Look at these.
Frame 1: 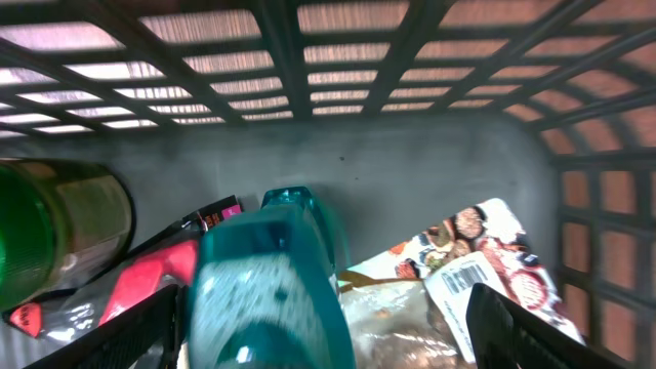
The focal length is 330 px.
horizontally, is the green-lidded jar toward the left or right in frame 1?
left

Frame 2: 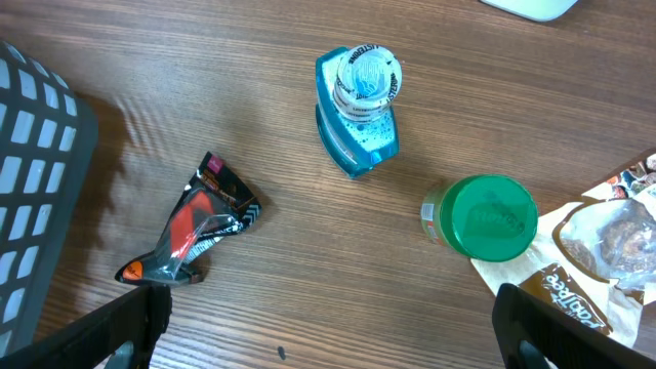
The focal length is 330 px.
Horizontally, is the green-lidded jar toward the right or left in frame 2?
right

